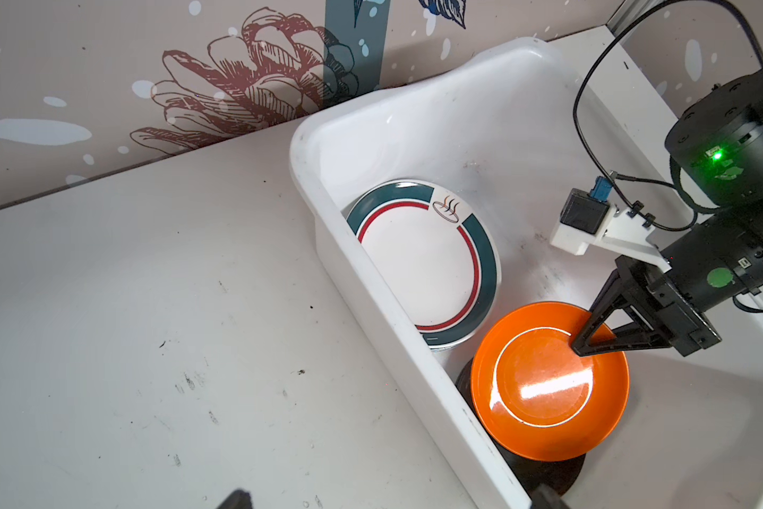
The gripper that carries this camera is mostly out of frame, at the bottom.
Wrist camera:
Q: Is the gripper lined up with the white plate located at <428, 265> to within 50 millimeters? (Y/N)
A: N
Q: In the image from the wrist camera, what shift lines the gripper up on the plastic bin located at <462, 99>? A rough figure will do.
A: right: 76 millimeters, up: 94 millimeters
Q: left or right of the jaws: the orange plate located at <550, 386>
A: right
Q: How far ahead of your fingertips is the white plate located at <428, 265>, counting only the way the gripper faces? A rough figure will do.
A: 311 millimeters
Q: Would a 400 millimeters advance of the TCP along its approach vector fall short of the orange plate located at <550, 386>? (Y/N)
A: N
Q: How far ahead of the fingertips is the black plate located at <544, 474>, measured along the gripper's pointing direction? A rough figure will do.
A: 192 millimeters
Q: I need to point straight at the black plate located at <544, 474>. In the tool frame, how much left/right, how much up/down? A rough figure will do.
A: right: 163 millimeters, down: 228 millimeters
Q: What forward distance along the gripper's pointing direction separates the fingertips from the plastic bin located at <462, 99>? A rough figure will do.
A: 336 millimeters
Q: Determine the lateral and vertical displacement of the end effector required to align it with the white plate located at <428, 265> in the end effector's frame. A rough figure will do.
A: right: 48 millimeters, down: 60 millimeters
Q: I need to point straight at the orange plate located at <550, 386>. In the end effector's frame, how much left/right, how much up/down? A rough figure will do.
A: right: 168 millimeters, down: 149 millimeters
